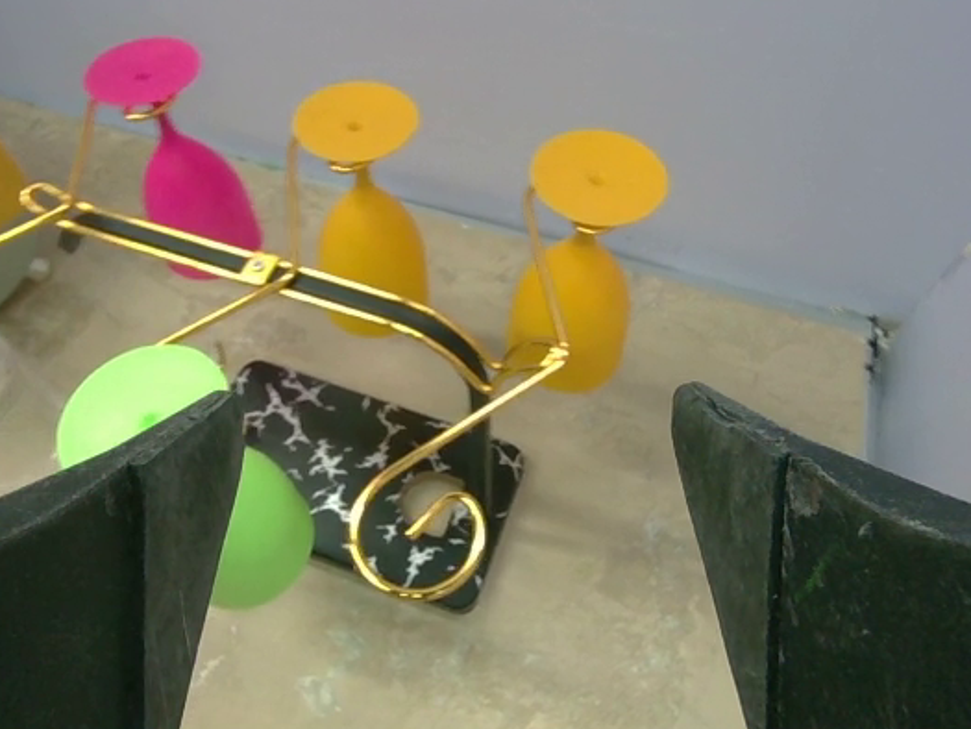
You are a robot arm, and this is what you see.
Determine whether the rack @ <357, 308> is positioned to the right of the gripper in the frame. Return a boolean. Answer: False
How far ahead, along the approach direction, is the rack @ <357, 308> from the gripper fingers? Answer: 150 mm or so.
